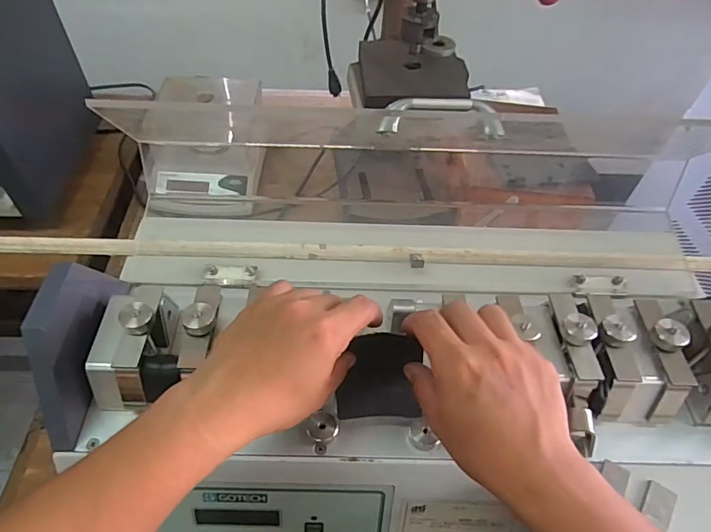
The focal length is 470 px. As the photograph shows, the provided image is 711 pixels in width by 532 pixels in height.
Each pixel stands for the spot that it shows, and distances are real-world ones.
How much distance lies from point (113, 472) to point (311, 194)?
773 millimetres

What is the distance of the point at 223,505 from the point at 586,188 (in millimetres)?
755

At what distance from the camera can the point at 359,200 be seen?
2.865ft

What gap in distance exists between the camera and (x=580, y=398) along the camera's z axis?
38.0 centimetres

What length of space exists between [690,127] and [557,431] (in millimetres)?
1350

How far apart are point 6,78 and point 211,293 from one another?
61.6 centimetres

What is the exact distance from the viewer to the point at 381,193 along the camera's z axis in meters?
0.881

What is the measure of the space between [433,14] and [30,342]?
62.3 centimetres

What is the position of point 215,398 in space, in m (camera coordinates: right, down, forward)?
(-0.077, 0.073, 0.251)

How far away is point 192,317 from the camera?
1.159ft

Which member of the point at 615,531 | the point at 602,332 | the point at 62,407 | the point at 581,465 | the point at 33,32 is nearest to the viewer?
the point at 615,531

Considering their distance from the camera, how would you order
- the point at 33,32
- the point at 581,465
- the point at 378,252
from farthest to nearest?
the point at 33,32, the point at 378,252, the point at 581,465

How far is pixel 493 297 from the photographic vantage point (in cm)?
40.0

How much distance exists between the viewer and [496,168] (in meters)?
0.843

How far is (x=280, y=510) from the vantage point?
1.206 feet

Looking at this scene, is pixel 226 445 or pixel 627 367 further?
pixel 627 367

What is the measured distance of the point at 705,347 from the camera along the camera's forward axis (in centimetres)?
39.7

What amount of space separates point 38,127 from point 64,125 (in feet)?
0.208

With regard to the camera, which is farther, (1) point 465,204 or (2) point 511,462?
(1) point 465,204

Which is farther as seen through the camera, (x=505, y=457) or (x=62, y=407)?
(x=62, y=407)

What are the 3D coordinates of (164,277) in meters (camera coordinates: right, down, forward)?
(-0.184, 0.013, 0.448)

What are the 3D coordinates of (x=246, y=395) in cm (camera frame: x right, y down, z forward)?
(-6.1, 7.3, 25.5)

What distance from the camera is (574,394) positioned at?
1.262 feet
